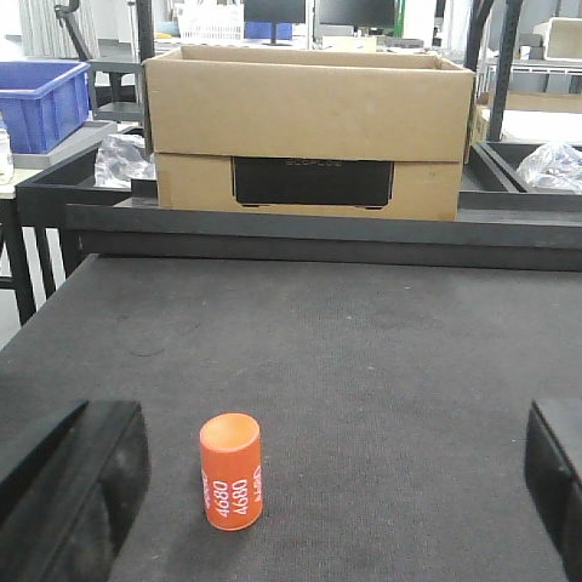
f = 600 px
**Question:** Tell me if the capacitor would slide into a 0.02 m opening without touching the sides.
**Answer:** no

**Question:** What is the maximum extent of the capacitor? Report lengths in meters.
**Answer:** about 0.086 m

**Question:** How far from the camera would you say the low dark rail is? Report lengths in meters.
**Answer:** about 0.892 m

**Question:** I'm curious how long the cardboard box is. Report lengths in meters.
**Answer:** about 0.452 m

**Question:** Which has the larger depth value, the blue bin or the capacitor?
**Answer:** the blue bin

